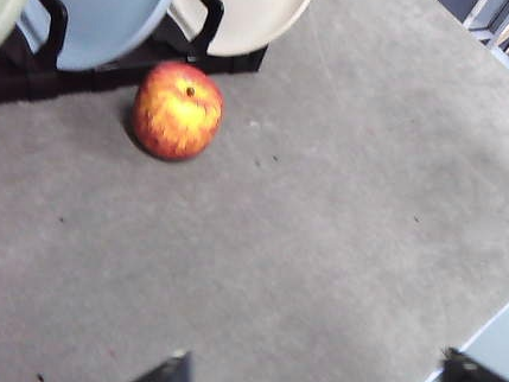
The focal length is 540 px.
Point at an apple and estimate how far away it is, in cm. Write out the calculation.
Pixel: (179, 101)
Edges: (162, 156), (192, 66)
Size in pixels = √((192 - 162)² + (156 - 66)²) = 95 px
Real size ≈ 7.8 cm
Depth = focal length × real size / size in pixels = 540 × 7.8 / 95 = 44.3 cm
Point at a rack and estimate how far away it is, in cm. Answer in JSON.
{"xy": [18, 74], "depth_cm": 42.4}
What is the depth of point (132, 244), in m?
0.399
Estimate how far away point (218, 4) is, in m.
0.506
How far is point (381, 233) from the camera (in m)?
0.537
